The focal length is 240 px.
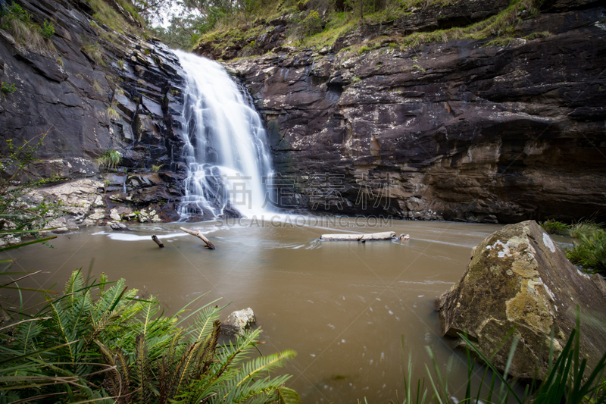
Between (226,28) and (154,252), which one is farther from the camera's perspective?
(226,28)

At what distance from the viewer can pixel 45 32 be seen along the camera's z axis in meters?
8.23

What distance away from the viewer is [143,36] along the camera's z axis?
13.5 m

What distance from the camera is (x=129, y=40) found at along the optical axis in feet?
38.2

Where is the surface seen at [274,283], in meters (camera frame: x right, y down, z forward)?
(-0.37, 1.08, 3.11)

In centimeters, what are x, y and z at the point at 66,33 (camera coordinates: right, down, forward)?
(-915, -650, 913)

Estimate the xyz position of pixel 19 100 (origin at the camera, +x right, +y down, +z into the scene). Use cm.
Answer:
(-873, -312, 727)

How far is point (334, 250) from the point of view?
4.86 meters

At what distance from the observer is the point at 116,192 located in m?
8.59

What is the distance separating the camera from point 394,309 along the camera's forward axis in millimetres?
2400

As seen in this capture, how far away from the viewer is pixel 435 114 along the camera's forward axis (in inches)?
363

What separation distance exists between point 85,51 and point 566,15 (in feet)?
57.4

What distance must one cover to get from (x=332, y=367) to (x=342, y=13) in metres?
16.3

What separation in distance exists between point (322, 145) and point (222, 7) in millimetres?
16160

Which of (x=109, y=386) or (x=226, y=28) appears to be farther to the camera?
(x=226, y=28)

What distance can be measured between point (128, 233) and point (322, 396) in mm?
6956

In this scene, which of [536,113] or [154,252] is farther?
[536,113]

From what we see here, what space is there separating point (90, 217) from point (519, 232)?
10217 millimetres

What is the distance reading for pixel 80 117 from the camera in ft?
28.5

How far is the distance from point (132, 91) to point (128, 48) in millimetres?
2500

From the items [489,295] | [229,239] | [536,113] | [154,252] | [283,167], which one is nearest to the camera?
[489,295]

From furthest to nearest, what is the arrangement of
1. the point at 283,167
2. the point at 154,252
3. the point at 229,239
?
the point at 283,167 → the point at 229,239 → the point at 154,252

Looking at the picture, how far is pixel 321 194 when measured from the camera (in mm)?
11266
